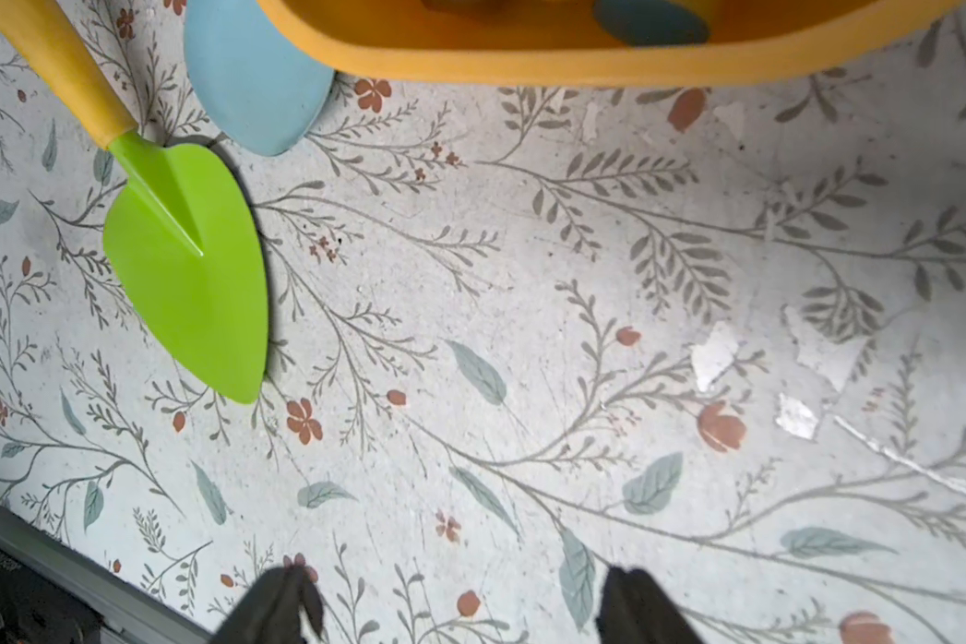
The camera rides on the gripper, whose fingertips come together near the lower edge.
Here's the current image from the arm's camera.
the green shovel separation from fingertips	0.214 m
